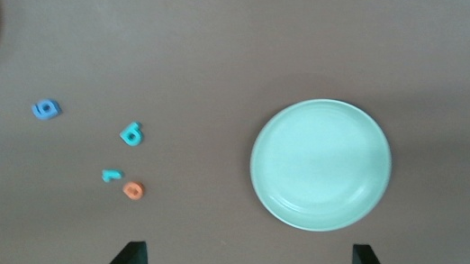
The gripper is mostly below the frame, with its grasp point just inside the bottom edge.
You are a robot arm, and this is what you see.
> Looking down the gripper's axis, how far ahead of the tips is the blue plate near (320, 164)? [cm] Leave out the unit.
35.1
> Looking down from my wrist, is the blue plate off to my left? (yes/no)
No.
